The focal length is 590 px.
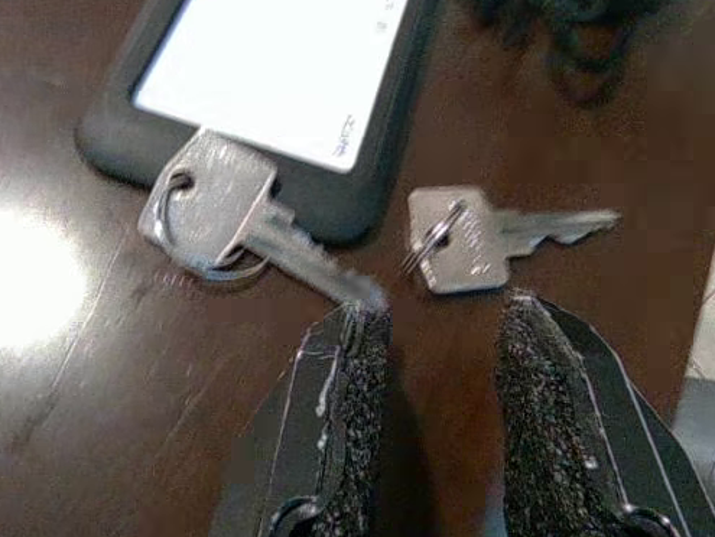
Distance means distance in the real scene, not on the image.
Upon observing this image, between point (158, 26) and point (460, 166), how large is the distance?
76mm

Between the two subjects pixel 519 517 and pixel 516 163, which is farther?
pixel 516 163

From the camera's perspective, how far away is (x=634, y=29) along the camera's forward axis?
170 millimetres

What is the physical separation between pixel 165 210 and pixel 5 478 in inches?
2.13

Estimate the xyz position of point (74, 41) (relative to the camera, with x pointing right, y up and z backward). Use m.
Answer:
(-0.063, 0.051, -0.133)

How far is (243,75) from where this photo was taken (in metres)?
0.134

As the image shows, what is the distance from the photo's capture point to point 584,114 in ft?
0.512

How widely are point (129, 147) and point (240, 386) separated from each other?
5.3cm

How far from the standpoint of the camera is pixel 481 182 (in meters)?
0.143

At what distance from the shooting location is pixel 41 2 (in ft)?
0.442

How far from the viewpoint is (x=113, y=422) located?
10.8cm

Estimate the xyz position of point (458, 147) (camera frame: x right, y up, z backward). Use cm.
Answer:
(2.5, 3.0, -14.5)

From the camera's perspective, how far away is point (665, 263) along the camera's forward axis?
5.68 inches

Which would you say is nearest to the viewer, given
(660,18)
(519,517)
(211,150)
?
(519,517)

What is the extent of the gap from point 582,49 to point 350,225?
0.092 meters

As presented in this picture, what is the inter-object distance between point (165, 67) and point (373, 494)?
0.102 metres

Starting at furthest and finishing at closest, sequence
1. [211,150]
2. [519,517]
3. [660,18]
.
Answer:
1. [660,18]
2. [211,150]
3. [519,517]

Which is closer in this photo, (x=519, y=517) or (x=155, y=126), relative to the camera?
(x=519, y=517)

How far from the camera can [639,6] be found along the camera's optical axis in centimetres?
17.2

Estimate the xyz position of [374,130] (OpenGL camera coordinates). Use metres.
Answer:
(0.004, 0.032, -0.136)

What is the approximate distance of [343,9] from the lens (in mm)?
145

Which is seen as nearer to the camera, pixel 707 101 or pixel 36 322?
pixel 36 322

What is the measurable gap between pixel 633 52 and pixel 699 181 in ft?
0.140
